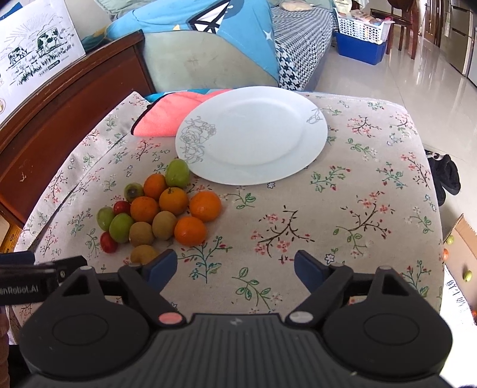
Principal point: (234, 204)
x, y, z in centimeters of the pink padded mitt relative to the camera (x forward, y right, z up)?
(33.9, -12.0, 13.8)
